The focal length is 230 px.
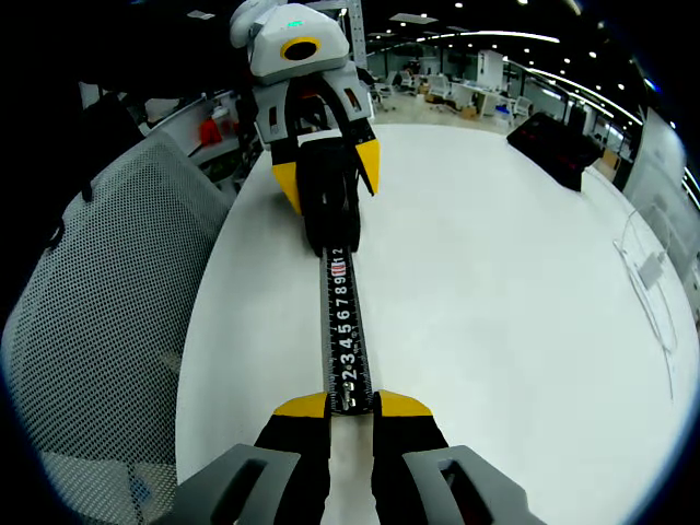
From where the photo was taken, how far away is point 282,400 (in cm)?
12.6

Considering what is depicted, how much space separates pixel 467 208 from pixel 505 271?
0.09m

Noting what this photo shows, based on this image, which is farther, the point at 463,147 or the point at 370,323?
the point at 463,147

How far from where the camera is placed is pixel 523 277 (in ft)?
0.55

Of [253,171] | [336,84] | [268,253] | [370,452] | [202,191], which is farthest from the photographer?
[253,171]

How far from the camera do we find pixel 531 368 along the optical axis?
0.396 feet

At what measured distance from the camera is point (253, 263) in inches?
7.87

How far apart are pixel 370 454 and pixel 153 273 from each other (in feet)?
0.78

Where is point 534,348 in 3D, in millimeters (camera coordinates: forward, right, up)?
(129, 137, -54)

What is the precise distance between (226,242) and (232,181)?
4.356 ft

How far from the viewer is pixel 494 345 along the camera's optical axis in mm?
136

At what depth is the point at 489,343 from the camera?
0.14 metres

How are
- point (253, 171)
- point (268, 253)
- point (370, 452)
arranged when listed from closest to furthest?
point (370, 452) < point (268, 253) < point (253, 171)

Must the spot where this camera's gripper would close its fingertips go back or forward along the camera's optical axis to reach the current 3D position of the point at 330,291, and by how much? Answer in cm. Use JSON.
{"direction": "forward", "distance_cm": 3.6}

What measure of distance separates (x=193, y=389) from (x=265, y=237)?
15.7 cm

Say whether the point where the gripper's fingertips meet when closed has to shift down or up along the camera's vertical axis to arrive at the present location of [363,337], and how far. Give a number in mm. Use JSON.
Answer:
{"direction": "up", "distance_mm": 25}

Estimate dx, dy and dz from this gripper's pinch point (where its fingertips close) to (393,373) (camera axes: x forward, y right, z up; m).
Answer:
(0.008, 0.021, 0.002)

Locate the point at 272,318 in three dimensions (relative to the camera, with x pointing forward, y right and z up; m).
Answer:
(0.163, -0.059, -0.031)

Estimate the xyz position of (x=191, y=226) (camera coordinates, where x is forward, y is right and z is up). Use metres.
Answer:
(0.228, -0.196, 0.061)

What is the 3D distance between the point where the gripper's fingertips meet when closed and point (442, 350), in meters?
0.06

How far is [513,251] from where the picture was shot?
0.19 metres

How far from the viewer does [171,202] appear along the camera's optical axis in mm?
204

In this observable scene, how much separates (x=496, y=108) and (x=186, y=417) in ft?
15.69

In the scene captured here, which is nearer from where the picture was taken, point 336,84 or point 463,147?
point 336,84

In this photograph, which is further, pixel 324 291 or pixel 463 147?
pixel 463 147

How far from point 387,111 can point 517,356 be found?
12.206 feet

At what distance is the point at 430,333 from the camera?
5.82 inches
